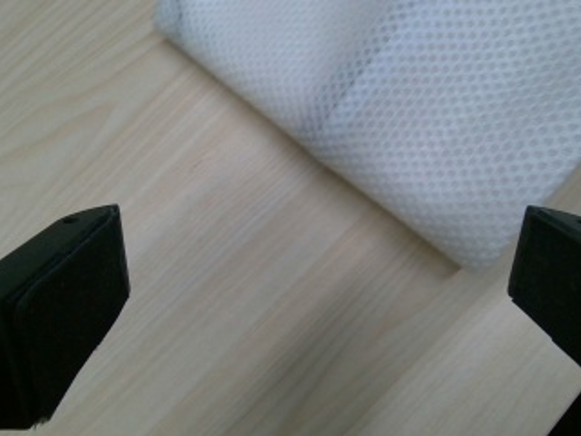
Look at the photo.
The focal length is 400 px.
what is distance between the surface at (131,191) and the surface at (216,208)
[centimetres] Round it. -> ~4 centimeters
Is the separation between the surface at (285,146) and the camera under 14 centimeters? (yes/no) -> no
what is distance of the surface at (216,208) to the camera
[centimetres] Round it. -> ~18 centimeters
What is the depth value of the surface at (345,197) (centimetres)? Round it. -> ~18 centimeters
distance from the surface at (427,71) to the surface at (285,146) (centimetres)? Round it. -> ~7 centimeters
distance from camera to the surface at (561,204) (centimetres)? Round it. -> ~17 centimeters
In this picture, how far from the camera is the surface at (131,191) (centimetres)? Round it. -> ~19 centimeters
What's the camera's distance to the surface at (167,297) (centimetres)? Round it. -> ~17 centimeters
